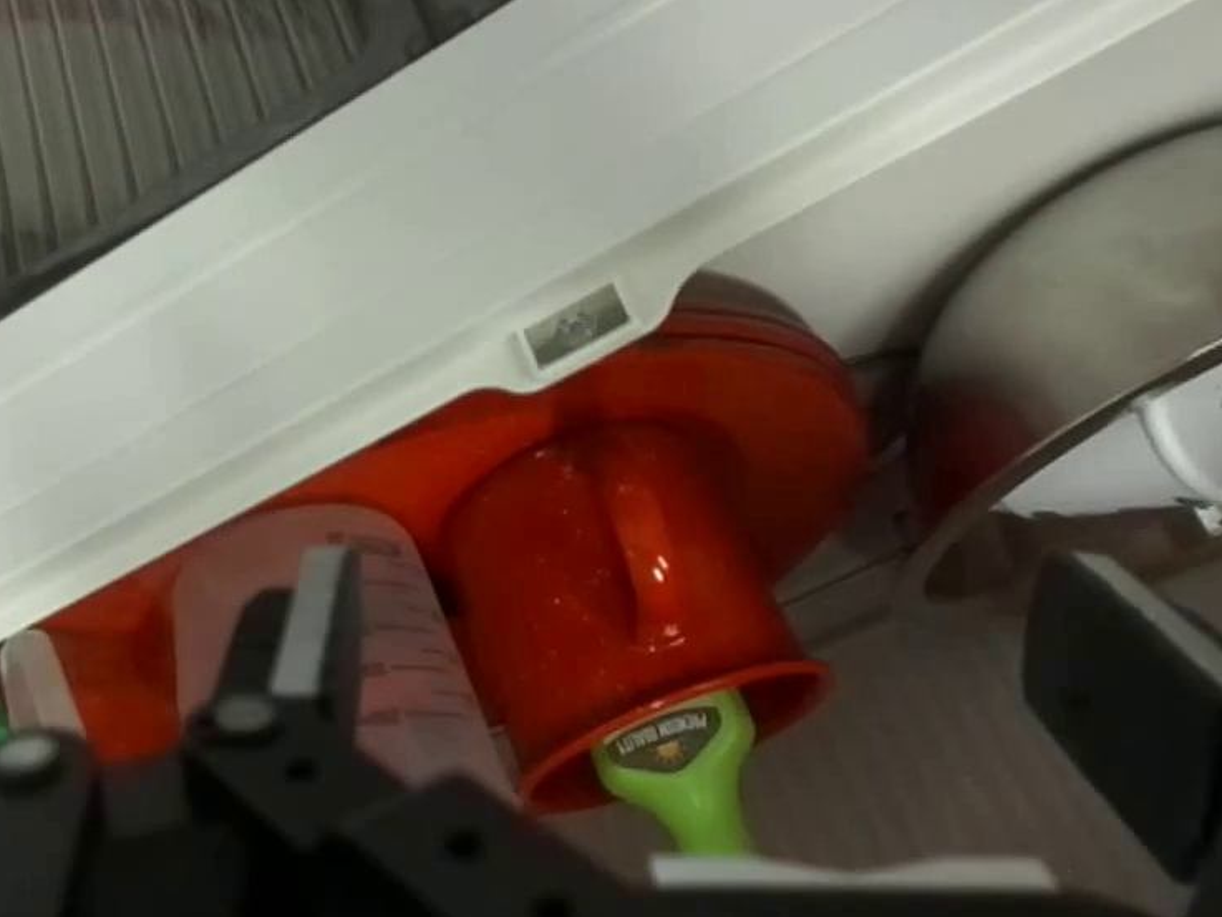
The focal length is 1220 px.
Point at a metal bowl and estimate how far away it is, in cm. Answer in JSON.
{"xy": [1186, 219], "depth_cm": 28.4}
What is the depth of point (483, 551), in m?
0.34
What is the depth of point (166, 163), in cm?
27.8
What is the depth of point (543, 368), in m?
0.22
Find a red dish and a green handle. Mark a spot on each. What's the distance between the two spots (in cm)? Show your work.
Red dish: pixel (781, 420), depth ≈ 32.8 cm
Green handle: pixel (698, 776), depth ≈ 31.3 cm
Difference across the image ≈ 9.6 cm
Depth difference = 32.8 - 31.3 = 1.5 cm
Straight-line distance = sqrt(difference across the image^2 + depth difference^2) = sqrt(9.6^2 + 1.5^2) = 9.7 cm
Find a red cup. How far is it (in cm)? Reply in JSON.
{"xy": [557, 612], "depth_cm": 31.3}
